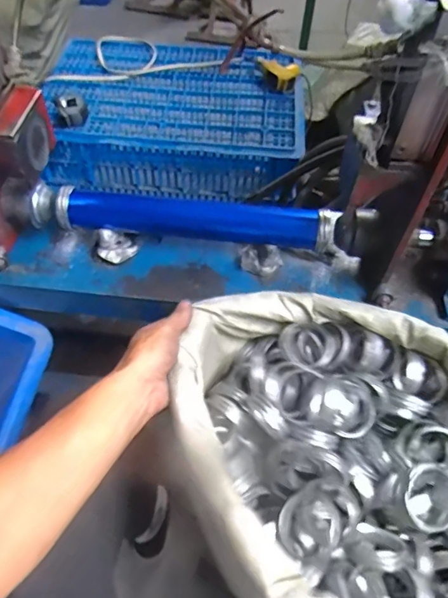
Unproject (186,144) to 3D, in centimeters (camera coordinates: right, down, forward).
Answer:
(-8.3, -33.9, 100.4)

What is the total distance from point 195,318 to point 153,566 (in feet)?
1.93

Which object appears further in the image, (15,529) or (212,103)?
(212,103)

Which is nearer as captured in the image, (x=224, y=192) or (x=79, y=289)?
(x=79, y=289)

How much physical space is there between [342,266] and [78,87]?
82.3 cm

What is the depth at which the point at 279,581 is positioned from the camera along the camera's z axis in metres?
0.36

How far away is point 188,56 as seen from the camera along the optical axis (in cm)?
120.5

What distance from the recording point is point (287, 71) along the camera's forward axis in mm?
1090

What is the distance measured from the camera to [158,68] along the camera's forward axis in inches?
45.90

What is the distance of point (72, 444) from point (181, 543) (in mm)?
621

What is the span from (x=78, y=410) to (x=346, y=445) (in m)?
0.29

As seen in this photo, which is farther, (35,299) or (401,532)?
(35,299)

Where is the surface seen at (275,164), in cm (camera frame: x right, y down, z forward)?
(11.2, -29.5, 100.9)

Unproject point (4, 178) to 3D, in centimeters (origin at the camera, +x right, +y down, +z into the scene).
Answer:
(-28.1, -15.5, 58.6)

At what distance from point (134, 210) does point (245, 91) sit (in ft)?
2.06

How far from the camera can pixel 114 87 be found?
1108 millimetres

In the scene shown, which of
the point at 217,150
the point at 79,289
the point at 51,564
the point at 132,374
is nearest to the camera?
the point at 132,374

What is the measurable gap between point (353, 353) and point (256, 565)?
0.26 m

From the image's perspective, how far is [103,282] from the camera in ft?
1.98

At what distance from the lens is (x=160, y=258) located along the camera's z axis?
63.8 cm

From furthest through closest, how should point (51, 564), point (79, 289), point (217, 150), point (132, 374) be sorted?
point (217, 150) > point (79, 289) > point (51, 564) > point (132, 374)

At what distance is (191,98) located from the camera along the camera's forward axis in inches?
42.61

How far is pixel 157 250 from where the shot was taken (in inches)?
25.42
